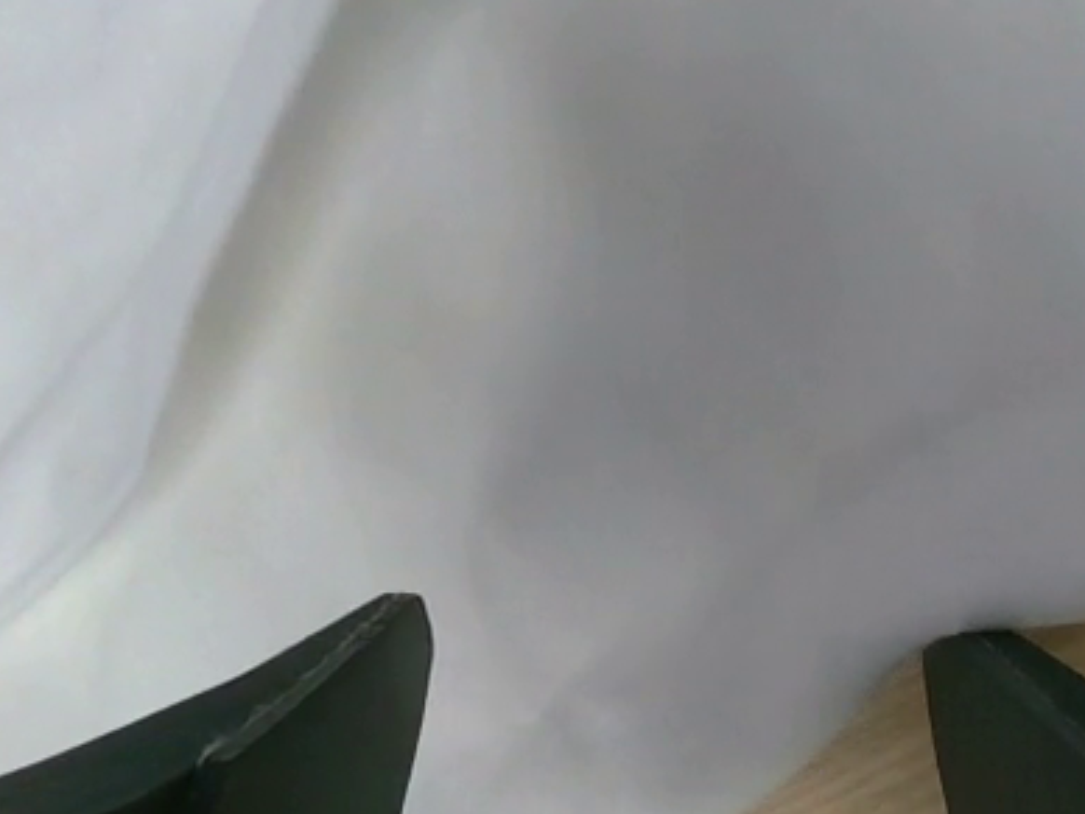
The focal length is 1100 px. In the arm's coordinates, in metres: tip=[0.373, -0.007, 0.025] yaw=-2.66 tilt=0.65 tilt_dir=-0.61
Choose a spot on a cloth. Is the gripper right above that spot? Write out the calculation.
Cloth: at (787, 255)
Where the gripper would land: (700, 596)
Offset right in the image ≈ 0.013 m
Offset up in the image ≈ 0.050 m
Image right, in the arm's axes = (cos(yaw), sin(yaw)) = (cos(-2.66), sin(-2.66)) = (-0.886, -0.463)
Image up, in the arm's axes = (-sin(yaw), cos(yaw)) = (0.463, -0.886)
Move = offset right * image right + offset up * image up = 0.013 * (-0.886, -0.463) + 0.050 * (0.463, -0.886) = (0.012, -0.050) m
New position = tip + move = (0.373, -0.007) + (0.012, -0.050) = (0.385, -0.057) m
Distance to move = sqrt(0.012^2 + (-0.050)^2) = 0.051 m
Lined up (within 0.02 m)? 0.051 >= 0.02, so no
